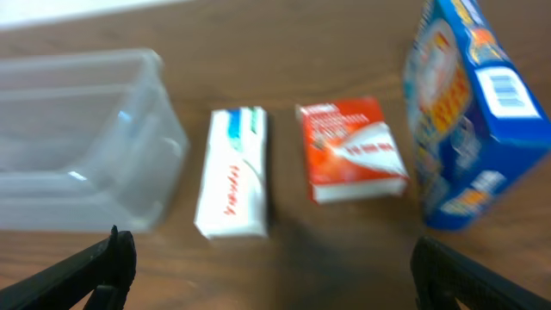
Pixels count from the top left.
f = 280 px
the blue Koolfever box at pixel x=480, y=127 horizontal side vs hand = Right.
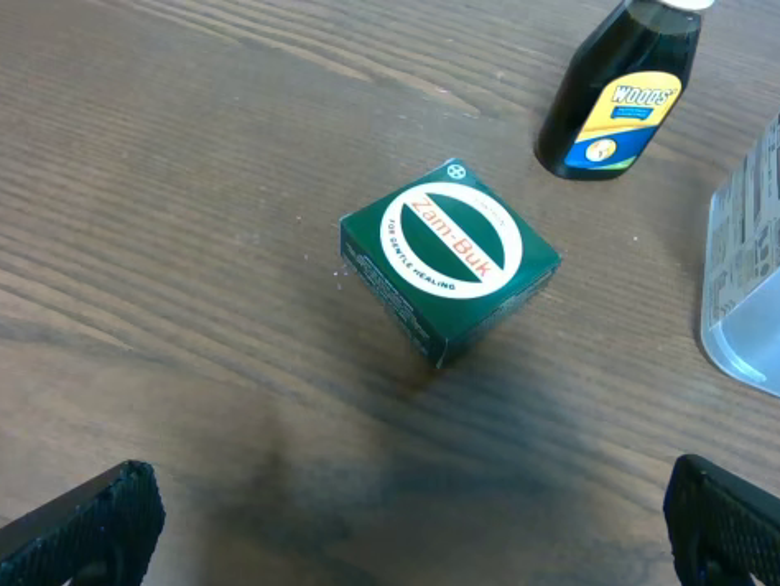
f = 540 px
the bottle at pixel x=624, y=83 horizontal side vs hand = Right.
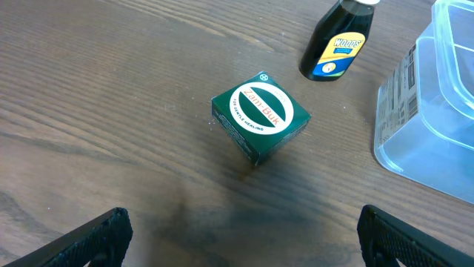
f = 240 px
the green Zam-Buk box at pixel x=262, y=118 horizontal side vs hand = Right.
